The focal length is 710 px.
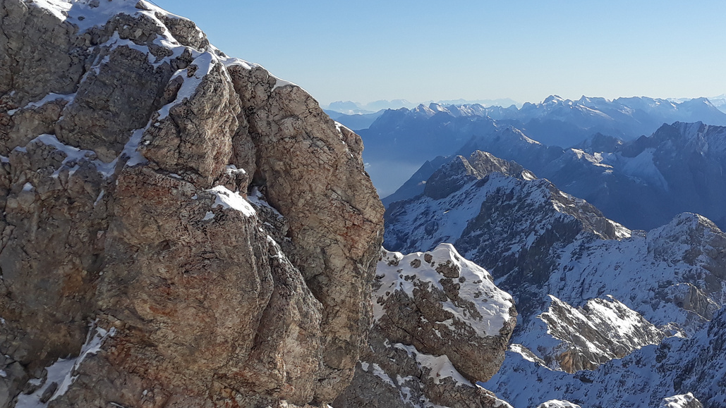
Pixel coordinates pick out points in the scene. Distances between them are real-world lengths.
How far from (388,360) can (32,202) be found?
21.1m

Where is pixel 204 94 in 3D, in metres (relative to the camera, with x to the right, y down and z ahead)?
(-6.44, -4.58, 30.33)

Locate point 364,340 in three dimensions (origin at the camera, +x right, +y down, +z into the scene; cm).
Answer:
(20, 688, 3680)

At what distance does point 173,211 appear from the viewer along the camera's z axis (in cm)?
2941

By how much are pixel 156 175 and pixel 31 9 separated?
37.5ft

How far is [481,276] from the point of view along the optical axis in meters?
45.4

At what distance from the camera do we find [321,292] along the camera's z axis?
35215 mm

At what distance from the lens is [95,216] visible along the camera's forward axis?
106ft

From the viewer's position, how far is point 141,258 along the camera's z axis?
96.4ft

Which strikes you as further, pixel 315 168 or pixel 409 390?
pixel 409 390

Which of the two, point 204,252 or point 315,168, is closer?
point 204,252

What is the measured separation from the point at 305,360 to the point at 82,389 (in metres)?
8.62

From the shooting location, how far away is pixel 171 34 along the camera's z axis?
34950 mm

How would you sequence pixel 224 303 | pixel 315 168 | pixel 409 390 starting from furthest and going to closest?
1. pixel 409 390
2. pixel 315 168
3. pixel 224 303

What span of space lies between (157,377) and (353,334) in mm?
9892

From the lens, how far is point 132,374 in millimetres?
29823

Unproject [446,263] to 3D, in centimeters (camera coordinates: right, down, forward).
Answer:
(539, 376, 4506)

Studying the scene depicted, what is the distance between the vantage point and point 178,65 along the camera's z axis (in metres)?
32.9

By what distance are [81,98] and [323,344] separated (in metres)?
15.6

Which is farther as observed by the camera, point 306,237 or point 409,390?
point 409,390

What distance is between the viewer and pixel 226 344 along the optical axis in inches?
1161

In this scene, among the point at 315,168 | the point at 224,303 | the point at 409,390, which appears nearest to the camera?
the point at 224,303

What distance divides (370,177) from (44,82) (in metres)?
15.2
